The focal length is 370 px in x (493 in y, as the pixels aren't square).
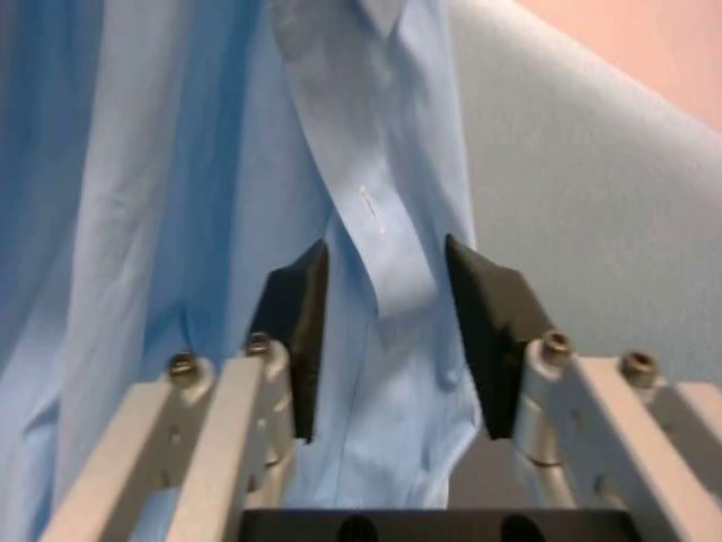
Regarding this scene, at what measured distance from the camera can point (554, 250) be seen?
0.468 m

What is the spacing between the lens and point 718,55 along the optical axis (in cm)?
43.6

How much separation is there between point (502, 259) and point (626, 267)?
141mm

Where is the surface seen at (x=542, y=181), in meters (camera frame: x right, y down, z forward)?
(0.235, -0.088, 0.464)

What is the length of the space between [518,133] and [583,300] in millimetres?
180

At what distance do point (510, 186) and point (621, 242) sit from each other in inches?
5.36

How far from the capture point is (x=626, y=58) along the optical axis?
47.3cm

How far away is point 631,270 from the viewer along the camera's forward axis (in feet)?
1.418

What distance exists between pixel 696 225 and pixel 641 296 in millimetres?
78

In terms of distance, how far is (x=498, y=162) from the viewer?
0.485 meters

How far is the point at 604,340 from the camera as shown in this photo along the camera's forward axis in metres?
0.456

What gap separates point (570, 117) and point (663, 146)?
10.1cm

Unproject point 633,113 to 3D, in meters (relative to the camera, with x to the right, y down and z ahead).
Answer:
(0.322, -0.140, 0.422)

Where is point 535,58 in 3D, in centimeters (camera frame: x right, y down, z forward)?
(22.2, -20.1, 45.2)

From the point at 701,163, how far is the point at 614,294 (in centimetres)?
13.6

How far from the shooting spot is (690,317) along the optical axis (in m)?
0.413

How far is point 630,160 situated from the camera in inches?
16.57

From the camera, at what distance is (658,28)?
0.454m
